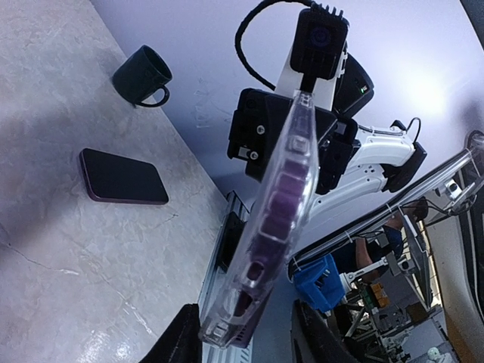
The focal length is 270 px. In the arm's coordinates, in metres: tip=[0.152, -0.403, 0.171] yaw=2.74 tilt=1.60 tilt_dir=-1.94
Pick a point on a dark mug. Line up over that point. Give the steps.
Dark mug: at (144, 74)
Where the gripper would land: below the picture
Error right in the picture ≈ -0.173 m
Error up in the picture ≈ 0.403 m
Picture right, in the arm's axes = (cos(yaw), sin(yaw)) = (cos(2.74), sin(2.74)) = (-0.920, 0.391)
Picture up, in the arm's axes = (-sin(yaw), cos(yaw)) = (-0.391, -0.920)
Move = error right * picture right + error up * picture up = -0.173 * (-0.920, 0.391) + 0.403 * (-0.391, -0.920) = (0.002, -0.438) m
Goal = tip + move = (0.152, -0.403) + (0.002, -0.438) = (0.154, -0.841) m
Length of the move = sqrt(0.002^2 + (-0.438)^2) = 0.438 m
Lined up already (within 0.02 m)? 0.438 >= 0.02, so no
